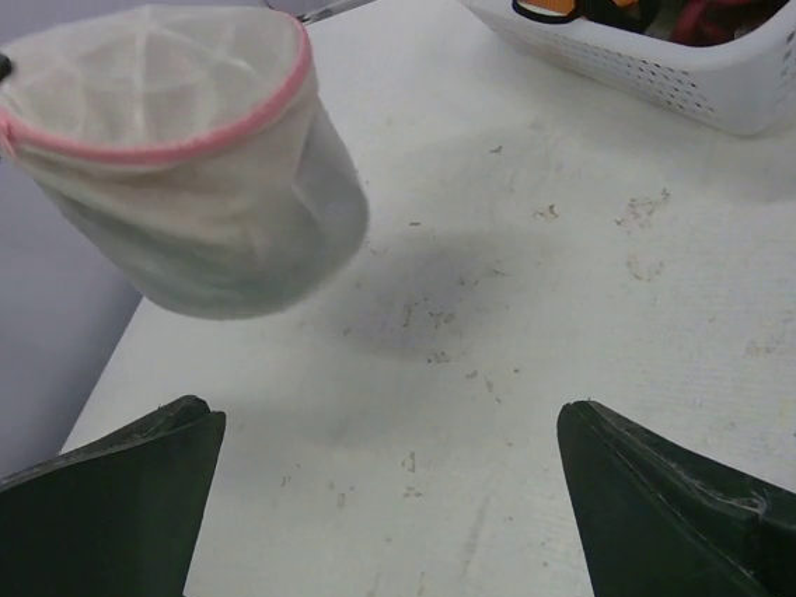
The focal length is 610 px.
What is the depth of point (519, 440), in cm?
37.6
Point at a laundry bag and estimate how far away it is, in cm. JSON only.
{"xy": [153, 112], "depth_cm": 28.7}
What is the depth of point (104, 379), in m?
0.701
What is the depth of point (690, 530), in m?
0.085
